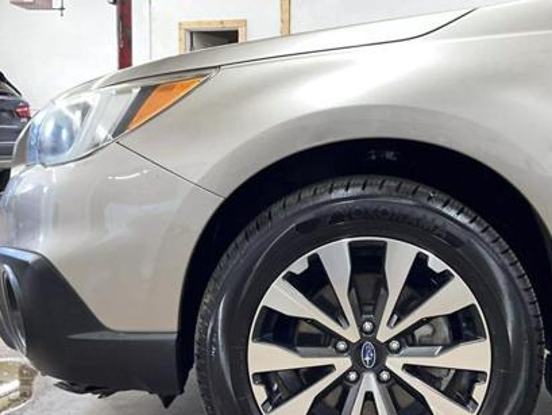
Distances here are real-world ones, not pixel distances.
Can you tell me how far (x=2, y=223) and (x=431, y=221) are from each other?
1.07 meters

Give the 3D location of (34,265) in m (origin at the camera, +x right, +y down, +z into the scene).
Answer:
(-0.53, 0.13, 1.68)

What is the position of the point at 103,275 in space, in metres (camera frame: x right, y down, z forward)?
(-0.37, 0.15, 1.64)

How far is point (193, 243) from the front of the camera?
63.2 inches

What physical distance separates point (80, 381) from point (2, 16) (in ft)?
63.6

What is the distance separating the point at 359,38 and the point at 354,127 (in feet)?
0.72

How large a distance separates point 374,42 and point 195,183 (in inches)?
19.5

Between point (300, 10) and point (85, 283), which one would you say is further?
point (300, 10)

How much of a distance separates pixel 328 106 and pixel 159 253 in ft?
1.58

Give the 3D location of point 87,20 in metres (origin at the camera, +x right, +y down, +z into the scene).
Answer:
(-4.51, -4.46, 18.07)

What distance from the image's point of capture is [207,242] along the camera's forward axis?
1.71m

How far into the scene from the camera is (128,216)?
1.62 metres

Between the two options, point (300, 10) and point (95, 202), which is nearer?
point (95, 202)

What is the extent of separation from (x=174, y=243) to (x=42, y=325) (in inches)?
14.1

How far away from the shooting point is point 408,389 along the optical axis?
1592 millimetres

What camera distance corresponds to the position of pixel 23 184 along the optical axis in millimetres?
1795

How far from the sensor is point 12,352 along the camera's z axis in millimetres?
3046

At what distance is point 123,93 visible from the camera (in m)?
1.73

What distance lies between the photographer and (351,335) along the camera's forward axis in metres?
1.59

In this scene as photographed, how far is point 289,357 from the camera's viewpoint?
1.61 m

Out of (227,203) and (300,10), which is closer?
(227,203)
